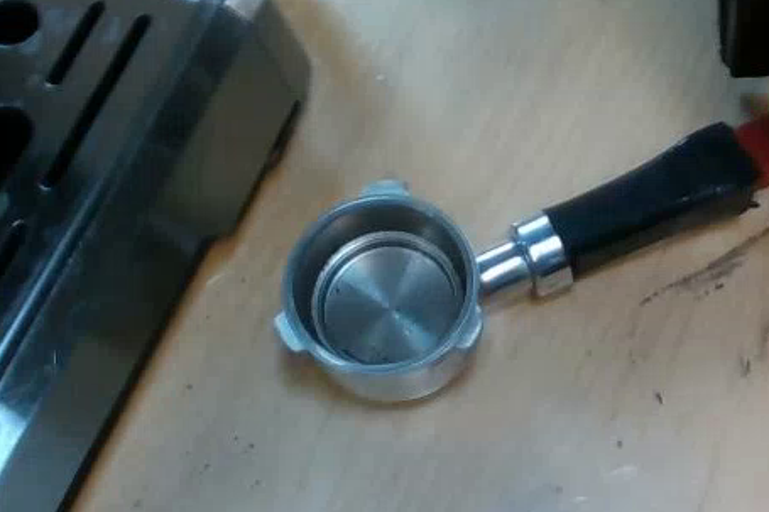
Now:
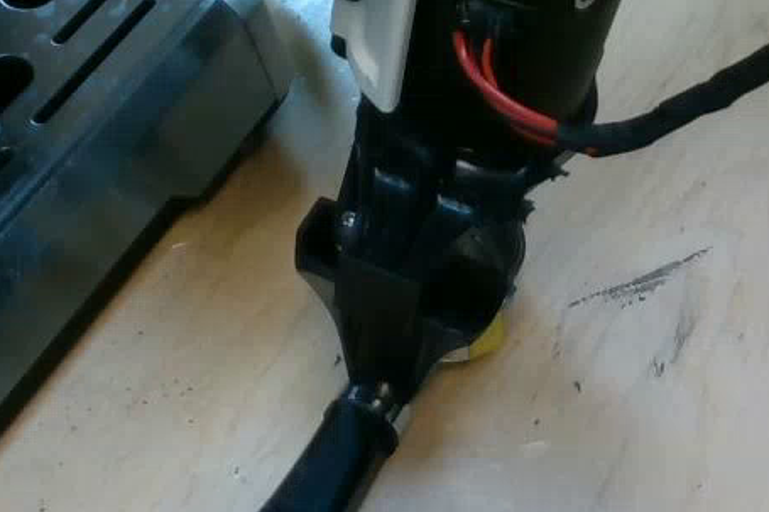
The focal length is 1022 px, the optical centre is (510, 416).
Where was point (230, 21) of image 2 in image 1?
[236, 27]
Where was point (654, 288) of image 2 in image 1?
[731, 271]
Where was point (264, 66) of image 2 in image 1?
[280, 69]
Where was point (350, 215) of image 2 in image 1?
moved
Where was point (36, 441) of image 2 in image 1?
out of view
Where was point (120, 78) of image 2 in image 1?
[129, 120]
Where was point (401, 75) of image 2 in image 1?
moved
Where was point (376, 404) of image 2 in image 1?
moved
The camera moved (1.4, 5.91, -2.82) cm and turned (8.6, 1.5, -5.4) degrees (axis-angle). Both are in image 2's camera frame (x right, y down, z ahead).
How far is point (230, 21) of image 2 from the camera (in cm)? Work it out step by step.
Match in image 1: (236, 27)
Lens distortion: small
Without the rotation = (236, 27) rotated by (-8.6, -1.5, 5.4) degrees = (250, 168)
Disparity in y = 168 - 21 = 147 px
Pixels from centre = 168 - 416 = -248 px
Depth = (focal length * move down - pixels from centre * move ahead) / disparity = (1022 * 5.91 - (-248) * (-2.82)) / 147 = (6040.02 - 699.36) / 147 = 5340.66 / 147 = 36.3 cm
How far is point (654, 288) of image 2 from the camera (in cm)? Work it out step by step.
Match in image 1: (731, 271)
Lens distortion: small
Without the rotation = (731, 271) rotated by (-8.6, -1.5, 5.4) degrees = (707, 445)
Disparity in y = 445 - 288 = 157 px
Pixels from centre = 445 - 416 = 29 px
Depth = (focal length * move down - pixels from centre * move ahead) / disparity = (1022 * 5.91 - 29 * (-2.82)) / 157 = (6040.02 - (-81.78)) / 157 = 6121.8 / 157 = 39.0 cm
